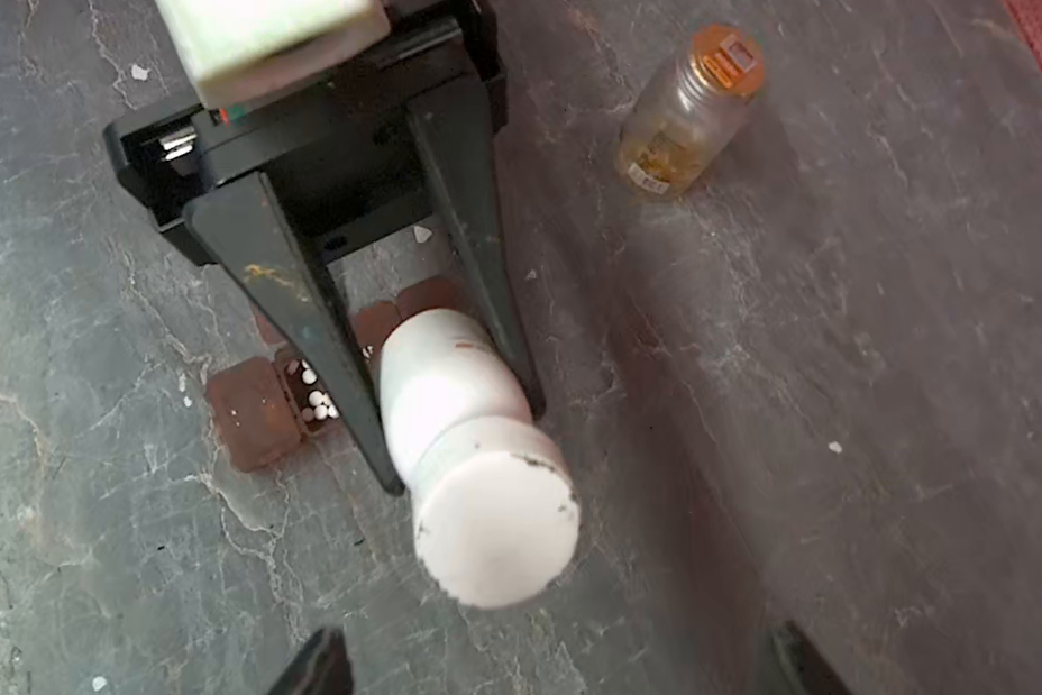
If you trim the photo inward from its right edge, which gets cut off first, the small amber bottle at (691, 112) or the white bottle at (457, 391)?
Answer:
The small amber bottle
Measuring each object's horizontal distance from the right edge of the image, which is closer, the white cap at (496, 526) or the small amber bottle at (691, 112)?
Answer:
The small amber bottle
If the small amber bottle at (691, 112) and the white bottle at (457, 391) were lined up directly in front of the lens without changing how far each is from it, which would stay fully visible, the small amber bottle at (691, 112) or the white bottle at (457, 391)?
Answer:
The white bottle
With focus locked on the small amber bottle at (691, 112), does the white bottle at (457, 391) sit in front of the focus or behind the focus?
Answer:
In front of the focus
